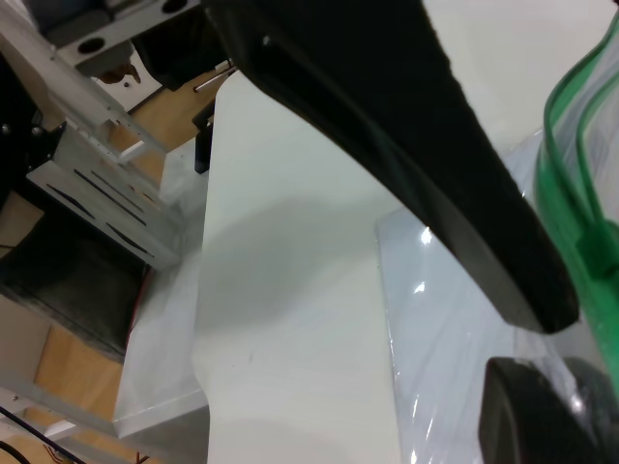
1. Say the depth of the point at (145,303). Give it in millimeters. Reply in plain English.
Relative to the camera, the point at (145,303) sits at a depth of 1129 mm.
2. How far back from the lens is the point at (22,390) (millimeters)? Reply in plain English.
The depth of the point at (22,390) is 873 mm.
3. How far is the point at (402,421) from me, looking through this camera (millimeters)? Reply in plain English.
Relative to the camera, the point at (402,421) sits at a depth of 322 mm.
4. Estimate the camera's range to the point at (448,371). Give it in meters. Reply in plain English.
Seen from the camera, the point at (448,371) lies at a depth of 0.322 m.
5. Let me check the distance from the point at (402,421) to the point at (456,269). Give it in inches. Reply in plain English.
Taking depth into account, the point at (402,421) and the point at (456,269) are 3.8 in apart.
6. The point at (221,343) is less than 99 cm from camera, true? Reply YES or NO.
YES
